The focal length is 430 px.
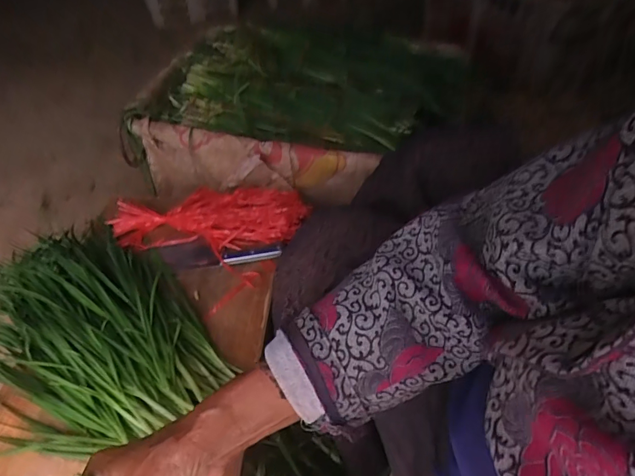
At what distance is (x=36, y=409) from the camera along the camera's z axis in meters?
0.565

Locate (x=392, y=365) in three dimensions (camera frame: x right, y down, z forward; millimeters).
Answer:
(58, 99, 334)

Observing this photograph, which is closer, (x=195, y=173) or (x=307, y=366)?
(x=307, y=366)

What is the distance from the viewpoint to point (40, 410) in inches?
22.16

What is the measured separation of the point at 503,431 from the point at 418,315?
0.339ft

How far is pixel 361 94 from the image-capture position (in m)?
0.798

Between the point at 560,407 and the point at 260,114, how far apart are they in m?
0.765

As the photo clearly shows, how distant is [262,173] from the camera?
816 millimetres

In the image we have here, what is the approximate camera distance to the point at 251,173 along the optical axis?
2.687ft

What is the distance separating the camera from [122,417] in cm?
51.7

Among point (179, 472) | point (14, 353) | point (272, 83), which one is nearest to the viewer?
point (179, 472)

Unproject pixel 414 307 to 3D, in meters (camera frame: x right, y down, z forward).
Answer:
(0.077, 0.056, 0.343)

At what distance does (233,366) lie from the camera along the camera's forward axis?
58.8 centimetres

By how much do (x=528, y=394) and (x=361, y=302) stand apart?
13.6 centimetres

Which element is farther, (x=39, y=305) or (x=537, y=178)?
(x=39, y=305)

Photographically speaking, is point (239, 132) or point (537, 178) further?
point (239, 132)

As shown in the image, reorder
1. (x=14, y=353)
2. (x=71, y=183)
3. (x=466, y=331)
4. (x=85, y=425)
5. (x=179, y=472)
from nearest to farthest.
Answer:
(x=179, y=472) < (x=466, y=331) < (x=85, y=425) < (x=14, y=353) < (x=71, y=183)

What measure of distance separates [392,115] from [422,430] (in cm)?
58.0

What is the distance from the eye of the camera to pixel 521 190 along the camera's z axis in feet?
1.018

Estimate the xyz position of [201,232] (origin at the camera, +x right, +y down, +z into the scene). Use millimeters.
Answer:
(-204, -10, 752)

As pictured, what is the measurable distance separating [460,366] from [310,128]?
56.6 cm

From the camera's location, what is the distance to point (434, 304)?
333 millimetres

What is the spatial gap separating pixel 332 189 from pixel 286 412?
54.4 cm
